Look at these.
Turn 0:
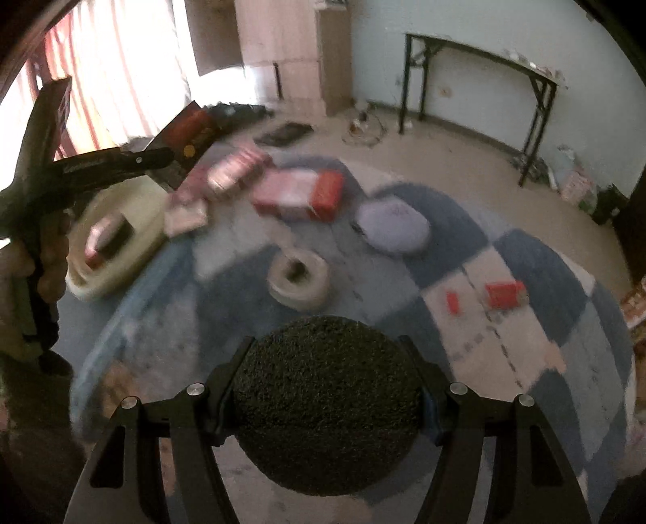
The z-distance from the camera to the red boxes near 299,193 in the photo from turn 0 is 21.6 cm.
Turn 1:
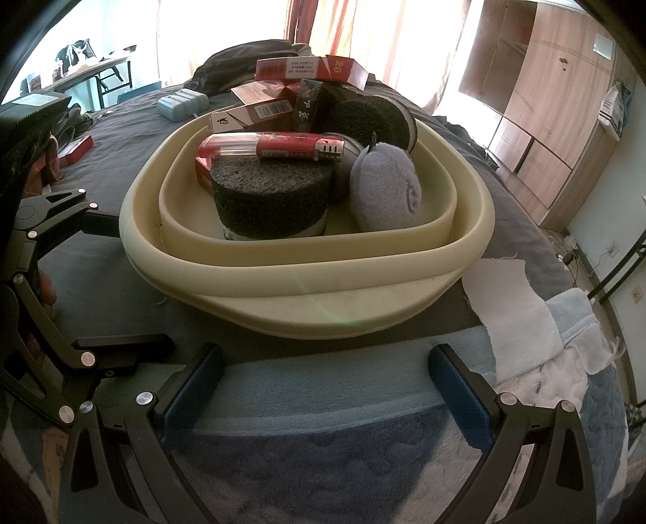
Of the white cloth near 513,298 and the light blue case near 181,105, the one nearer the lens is the white cloth.
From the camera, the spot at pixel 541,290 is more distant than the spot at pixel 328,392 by 2.9 cm.
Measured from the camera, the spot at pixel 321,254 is 9.9 cm away.
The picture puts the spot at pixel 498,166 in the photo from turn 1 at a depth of 113.0 cm.
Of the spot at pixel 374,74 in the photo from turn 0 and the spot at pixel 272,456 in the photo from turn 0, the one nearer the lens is the spot at pixel 272,456 in the photo from turn 0.
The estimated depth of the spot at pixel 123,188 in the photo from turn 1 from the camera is 19.0 cm.
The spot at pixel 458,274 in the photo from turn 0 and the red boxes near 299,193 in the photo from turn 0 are 15.1 cm apart.
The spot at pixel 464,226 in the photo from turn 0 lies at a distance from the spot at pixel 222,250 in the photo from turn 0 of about 22.2 cm.
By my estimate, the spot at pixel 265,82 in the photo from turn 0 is 126.8 cm from the camera.
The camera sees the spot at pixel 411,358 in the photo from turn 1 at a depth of 11.7 cm.
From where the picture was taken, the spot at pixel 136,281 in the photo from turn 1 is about 13.7 cm away.
